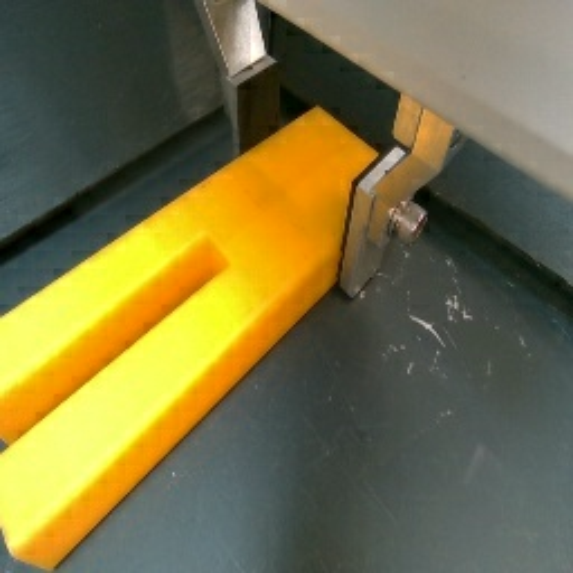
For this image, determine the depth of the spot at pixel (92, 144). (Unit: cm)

15.3 centimeters.

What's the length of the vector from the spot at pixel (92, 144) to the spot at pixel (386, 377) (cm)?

14.2 centimeters.

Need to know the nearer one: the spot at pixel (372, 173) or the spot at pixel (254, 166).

The spot at pixel (372, 173).

